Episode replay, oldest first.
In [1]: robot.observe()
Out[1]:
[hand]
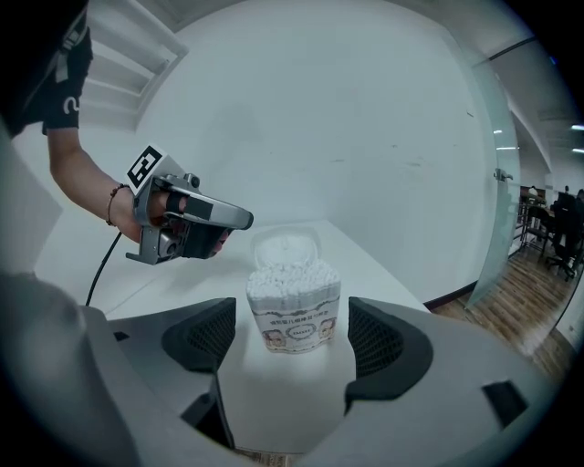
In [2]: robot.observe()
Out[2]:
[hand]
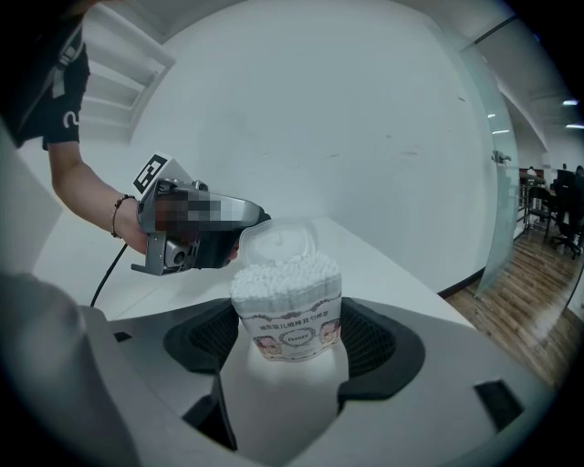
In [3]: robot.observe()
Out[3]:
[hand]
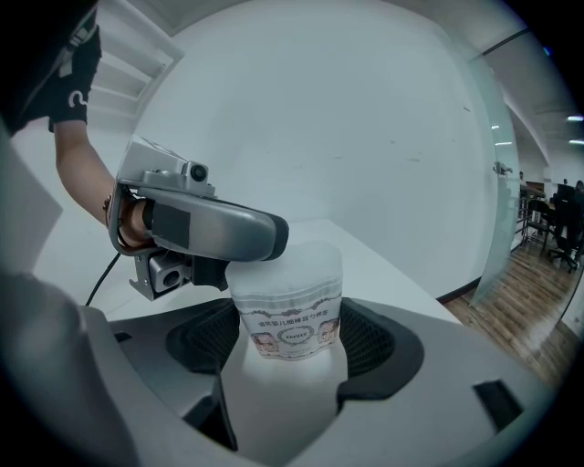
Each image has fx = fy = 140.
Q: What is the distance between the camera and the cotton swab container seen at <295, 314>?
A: 3 in
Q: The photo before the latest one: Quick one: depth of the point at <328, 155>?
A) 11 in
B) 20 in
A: B
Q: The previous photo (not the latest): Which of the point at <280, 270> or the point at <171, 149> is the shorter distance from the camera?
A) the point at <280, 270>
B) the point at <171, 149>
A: A
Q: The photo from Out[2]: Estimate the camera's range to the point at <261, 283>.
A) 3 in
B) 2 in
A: A
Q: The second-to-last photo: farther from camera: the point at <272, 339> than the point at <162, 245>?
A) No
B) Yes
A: A
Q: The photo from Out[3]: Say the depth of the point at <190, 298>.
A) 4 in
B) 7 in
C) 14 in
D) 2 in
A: B
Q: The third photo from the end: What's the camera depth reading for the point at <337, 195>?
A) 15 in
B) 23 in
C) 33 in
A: B
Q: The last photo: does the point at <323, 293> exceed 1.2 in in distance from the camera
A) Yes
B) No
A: A
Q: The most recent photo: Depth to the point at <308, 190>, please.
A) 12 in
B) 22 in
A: B
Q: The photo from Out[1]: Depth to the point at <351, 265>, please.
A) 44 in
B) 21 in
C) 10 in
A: C
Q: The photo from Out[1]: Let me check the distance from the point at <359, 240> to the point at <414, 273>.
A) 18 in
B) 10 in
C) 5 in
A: A
